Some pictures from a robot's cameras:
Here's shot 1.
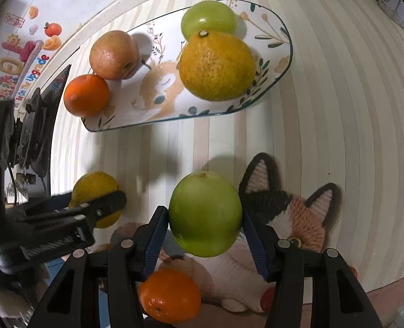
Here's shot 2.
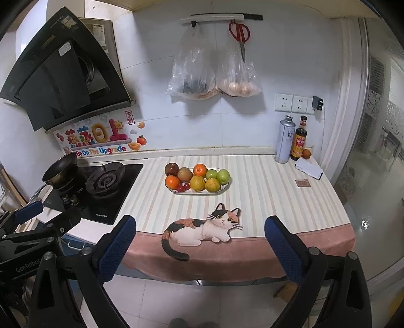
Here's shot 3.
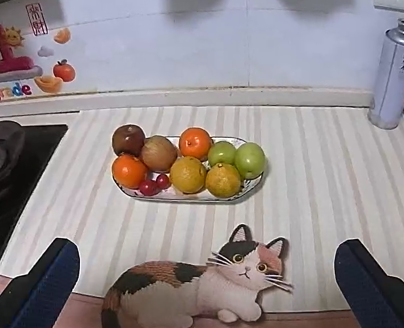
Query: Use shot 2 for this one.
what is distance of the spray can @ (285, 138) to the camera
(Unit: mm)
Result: approx. 685 mm
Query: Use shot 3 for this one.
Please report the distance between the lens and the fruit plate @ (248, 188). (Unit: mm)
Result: approx. 568 mm
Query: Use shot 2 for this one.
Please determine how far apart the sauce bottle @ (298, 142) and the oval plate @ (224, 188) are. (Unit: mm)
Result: approx. 464 mm
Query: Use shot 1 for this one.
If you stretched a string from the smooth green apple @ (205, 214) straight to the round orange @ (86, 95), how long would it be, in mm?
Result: approx. 189 mm
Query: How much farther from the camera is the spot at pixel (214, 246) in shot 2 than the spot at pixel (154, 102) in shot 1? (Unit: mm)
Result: 294 mm
